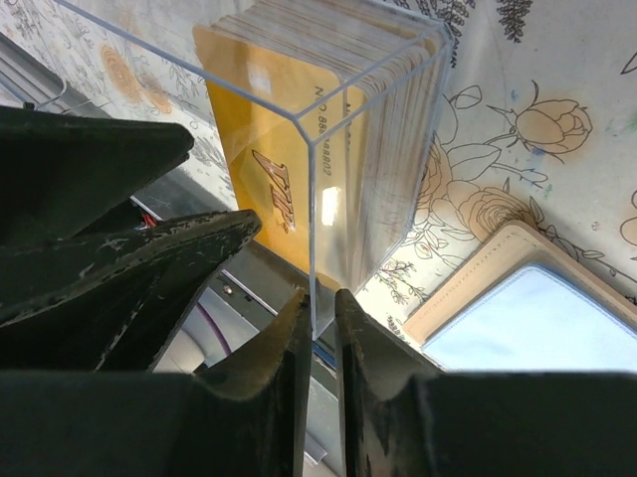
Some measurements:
Is pixel (143, 328) or is pixel (184, 72) the farther one from the camera?
Answer:
pixel (184, 72)
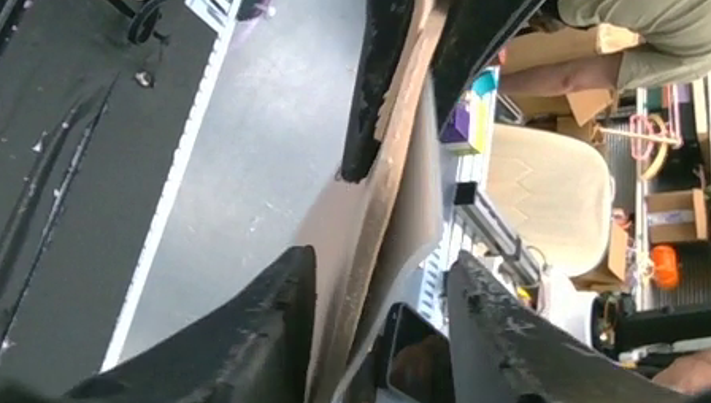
Is pixel (142, 137) or is pixel (261, 292) the farther one from the camera?
Answer:
pixel (142, 137)
